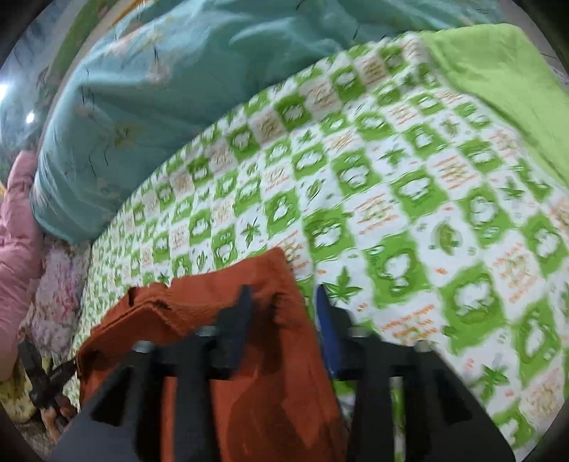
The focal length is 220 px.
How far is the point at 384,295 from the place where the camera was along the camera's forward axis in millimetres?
120

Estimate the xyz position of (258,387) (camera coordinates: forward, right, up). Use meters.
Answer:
(0.114, -0.015, -0.095)

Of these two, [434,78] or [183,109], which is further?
[183,109]

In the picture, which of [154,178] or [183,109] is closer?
[183,109]

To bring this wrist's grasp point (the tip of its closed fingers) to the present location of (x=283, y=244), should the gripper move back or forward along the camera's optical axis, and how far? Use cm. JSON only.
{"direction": "forward", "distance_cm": 5.7}

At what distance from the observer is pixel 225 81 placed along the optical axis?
24.0cm

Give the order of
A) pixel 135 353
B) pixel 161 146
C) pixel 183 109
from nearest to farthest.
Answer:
pixel 135 353, pixel 183 109, pixel 161 146

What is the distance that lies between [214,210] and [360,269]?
198 mm

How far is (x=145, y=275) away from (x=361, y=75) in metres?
0.408

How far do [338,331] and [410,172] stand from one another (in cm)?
13.7

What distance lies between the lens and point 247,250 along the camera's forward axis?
0.690 feet

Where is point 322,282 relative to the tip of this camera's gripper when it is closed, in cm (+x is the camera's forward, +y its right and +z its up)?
(1.9, 2.6, 0.4)

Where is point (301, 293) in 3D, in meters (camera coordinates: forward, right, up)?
(0.151, 0.013, -0.040)

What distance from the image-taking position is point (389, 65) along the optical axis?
7.34 inches

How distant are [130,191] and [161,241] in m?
0.178

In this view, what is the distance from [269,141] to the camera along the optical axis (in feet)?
0.868

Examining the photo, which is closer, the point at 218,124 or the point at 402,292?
the point at 402,292

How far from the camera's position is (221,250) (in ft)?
0.766

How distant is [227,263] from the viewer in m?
0.220

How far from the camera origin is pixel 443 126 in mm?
148

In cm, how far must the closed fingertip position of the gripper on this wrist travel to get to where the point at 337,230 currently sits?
6.6

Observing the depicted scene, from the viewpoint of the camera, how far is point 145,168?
13.08 inches

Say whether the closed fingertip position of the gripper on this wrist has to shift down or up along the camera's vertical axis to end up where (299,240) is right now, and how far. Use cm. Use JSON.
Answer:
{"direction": "up", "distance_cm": 3.3}

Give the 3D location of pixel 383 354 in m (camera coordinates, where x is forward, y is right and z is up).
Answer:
(0.068, 0.038, -0.044)

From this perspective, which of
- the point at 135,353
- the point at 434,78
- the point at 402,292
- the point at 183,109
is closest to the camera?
the point at 135,353

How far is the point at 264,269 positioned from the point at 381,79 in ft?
0.846

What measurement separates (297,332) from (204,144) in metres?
0.274
